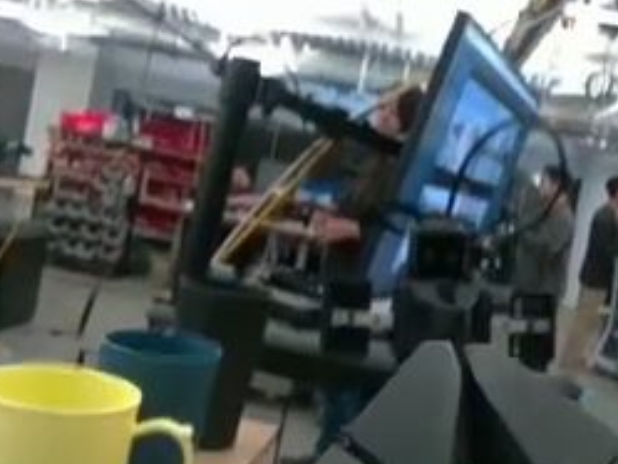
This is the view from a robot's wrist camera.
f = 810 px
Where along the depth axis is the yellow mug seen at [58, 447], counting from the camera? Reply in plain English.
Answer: The depth is 1.3 feet.
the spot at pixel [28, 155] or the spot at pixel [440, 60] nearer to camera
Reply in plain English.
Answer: The spot at pixel [440, 60], by the look of it.
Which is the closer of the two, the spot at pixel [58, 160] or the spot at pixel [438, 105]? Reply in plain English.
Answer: Looks like the spot at pixel [438, 105].
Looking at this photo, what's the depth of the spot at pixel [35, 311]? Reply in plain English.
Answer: Its depth is about 13.1 feet.
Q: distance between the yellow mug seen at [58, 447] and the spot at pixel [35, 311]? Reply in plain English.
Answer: My estimate is 12.4 feet.
